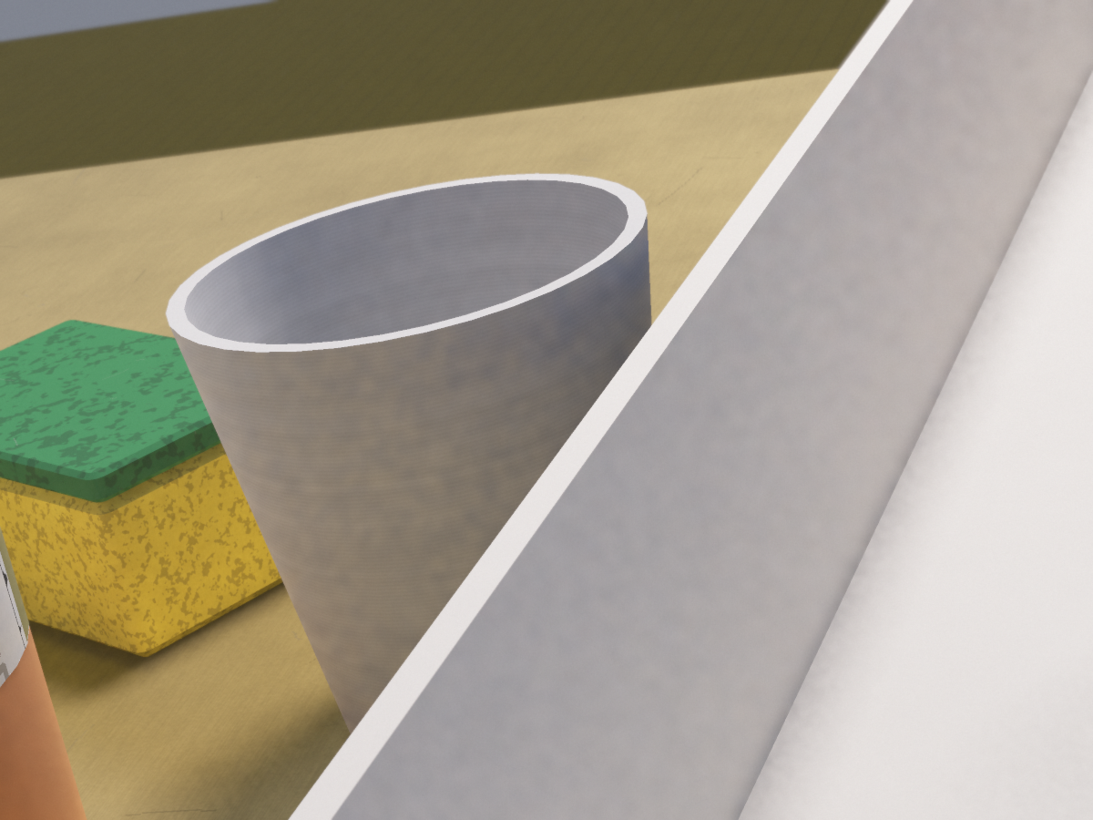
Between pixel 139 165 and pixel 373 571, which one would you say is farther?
pixel 139 165

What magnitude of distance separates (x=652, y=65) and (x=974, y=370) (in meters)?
3.98

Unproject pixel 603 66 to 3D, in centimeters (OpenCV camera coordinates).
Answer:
(9.1, -55.0, 456.4)

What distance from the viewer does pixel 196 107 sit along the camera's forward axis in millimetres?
4875

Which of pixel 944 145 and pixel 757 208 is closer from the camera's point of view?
pixel 757 208

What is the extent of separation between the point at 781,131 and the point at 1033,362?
0.21 metres

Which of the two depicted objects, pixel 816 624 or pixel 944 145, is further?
pixel 944 145

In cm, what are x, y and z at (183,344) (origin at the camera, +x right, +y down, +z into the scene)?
(-5.7, -1.0, 44.6)

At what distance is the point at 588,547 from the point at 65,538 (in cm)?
18.5

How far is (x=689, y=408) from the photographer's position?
415 mm

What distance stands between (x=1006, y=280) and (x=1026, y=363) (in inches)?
2.01

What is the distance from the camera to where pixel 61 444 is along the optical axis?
1.751 feet

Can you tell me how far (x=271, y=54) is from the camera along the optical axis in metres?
5.14

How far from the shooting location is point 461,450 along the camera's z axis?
432 mm

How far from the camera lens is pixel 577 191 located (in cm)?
47.9

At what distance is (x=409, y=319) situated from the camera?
49.7 cm

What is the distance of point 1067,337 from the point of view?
1.894 ft
